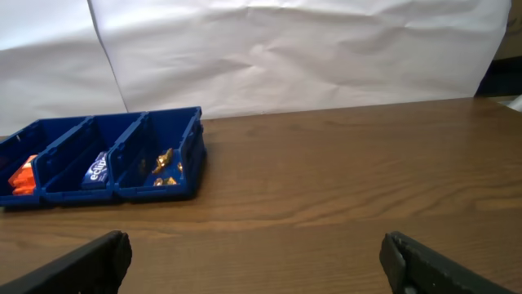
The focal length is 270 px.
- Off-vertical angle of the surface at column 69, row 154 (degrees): 4°
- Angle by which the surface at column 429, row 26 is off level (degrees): 89°
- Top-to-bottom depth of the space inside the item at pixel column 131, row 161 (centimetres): 7.8 cm
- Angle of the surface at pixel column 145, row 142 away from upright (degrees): 3°
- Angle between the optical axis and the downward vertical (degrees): 60°
